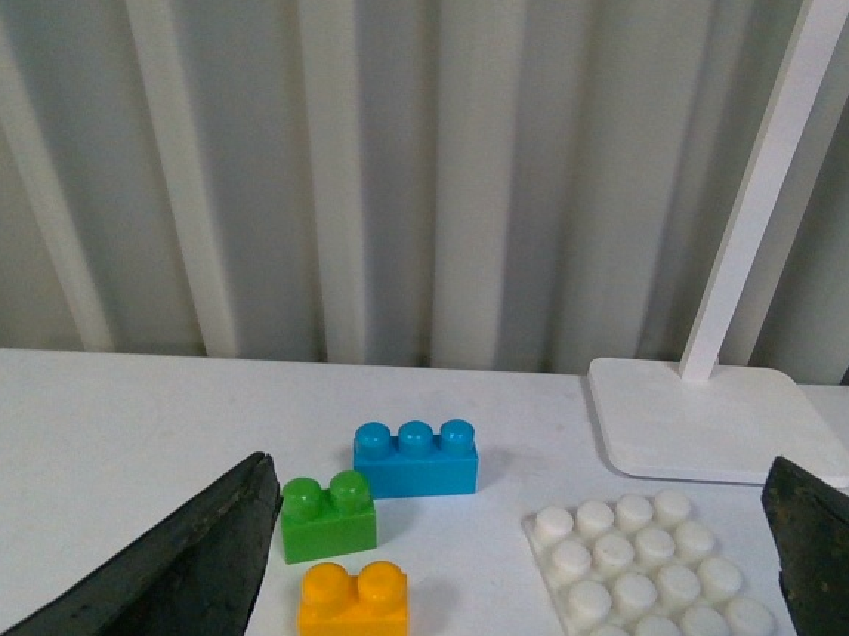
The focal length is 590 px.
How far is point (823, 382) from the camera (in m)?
0.672
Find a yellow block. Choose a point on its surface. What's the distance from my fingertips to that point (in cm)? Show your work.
Where the fingertips would meet: pixel (518, 469), depth ≈ 10.2 cm
Yellow block: pixel (352, 616), depth ≈ 33.9 cm
Ahead = object depth − fingertip depth = 33.9 − 10.2 = 23.7 cm
Right of the fingertips ≈ -7.1 cm
Down from the fingertips ≈ 12.8 cm
Total distance = √(ahead² + right² + down²) = √(23.7² + (-7.1)² + 12.8²) = 27.9 cm
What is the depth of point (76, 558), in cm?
41.3
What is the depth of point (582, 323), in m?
0.658
